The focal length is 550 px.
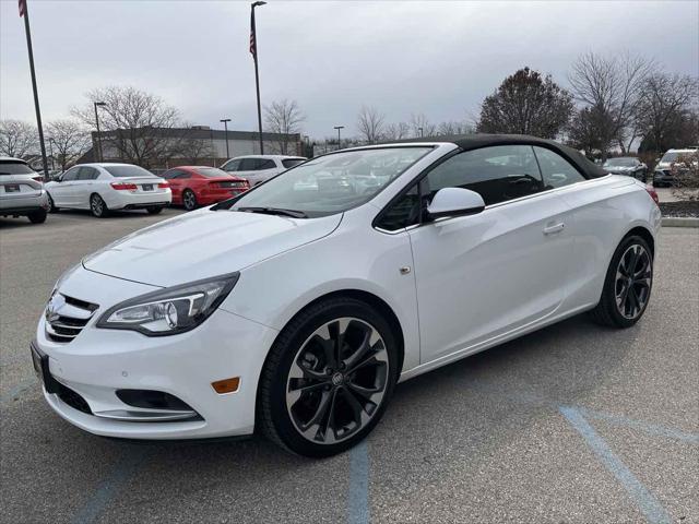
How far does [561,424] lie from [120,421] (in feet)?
6.94

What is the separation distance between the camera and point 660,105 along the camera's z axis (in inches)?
1603

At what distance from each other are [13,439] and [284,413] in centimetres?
159

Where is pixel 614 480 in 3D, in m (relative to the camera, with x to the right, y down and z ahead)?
(1.13, 0.93, 2.34)

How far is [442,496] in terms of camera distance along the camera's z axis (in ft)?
7.48

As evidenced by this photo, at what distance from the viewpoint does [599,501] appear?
2.20 metres

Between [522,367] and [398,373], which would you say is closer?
[398,373]

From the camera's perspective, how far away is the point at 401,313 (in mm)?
2729

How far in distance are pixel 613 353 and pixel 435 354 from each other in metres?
1.55

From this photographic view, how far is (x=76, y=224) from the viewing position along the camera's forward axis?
13188mm

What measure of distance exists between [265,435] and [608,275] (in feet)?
9.07

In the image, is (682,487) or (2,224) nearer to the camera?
(682,487)

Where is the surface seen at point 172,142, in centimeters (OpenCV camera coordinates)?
(-1378, -928, 4269)

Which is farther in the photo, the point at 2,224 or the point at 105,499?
the point at 2,224

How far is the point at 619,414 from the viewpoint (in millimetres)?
2908

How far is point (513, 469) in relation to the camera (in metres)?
2.45

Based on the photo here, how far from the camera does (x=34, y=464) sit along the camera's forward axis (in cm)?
265

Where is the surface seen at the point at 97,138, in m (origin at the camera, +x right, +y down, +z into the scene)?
(-17.80, -8.76, 38.88)

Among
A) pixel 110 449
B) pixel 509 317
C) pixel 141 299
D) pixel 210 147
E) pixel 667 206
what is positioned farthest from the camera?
pixel 210 147

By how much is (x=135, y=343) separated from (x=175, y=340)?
6.5 inches

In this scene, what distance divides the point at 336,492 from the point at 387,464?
30cm

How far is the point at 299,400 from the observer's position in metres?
2.47

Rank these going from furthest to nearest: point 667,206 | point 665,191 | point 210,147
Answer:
point 210,147 > point 665,191 > point 667,206
